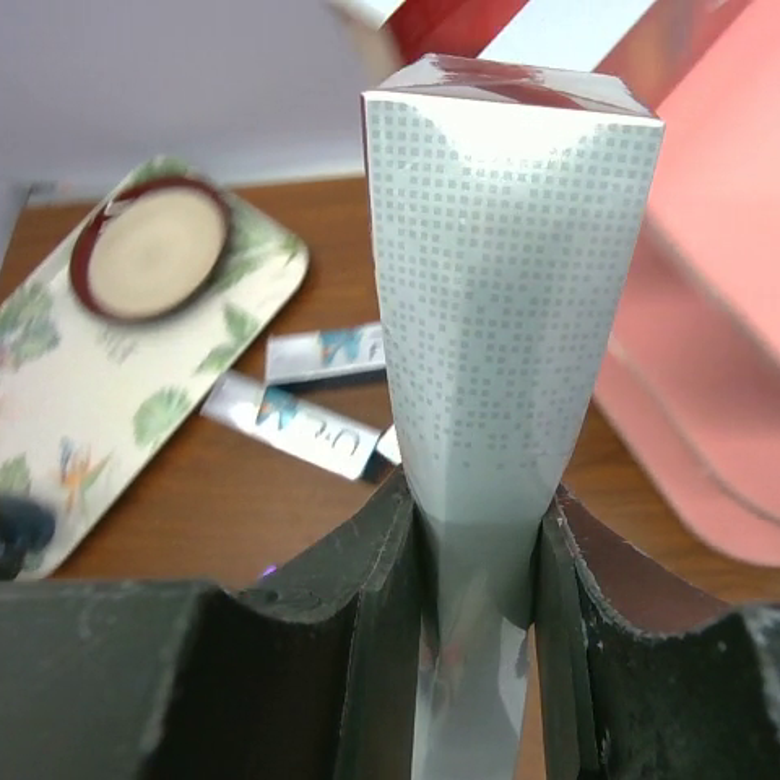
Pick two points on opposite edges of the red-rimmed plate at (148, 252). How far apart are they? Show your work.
Physical size: about 19.9 cm
Edge pixels: (89, 310), (212, 187)
Size in pixels = sqrt((212 - 89)^2 + (310 - 187)^2) = 174 px
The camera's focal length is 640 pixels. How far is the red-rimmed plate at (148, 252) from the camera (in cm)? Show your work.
Distance from the camera = focal length * physical size / size in pixels = 640 * 19.9 / 174 = 73.2 cm
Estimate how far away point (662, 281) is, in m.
0.419
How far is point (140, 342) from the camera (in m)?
0.712
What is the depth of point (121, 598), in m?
0.034
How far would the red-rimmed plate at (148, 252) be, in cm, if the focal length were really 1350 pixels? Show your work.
Distance from the camera = focal length * physical size / size in pixels = 1350 * 19.9 / 174 = 154.4 cm
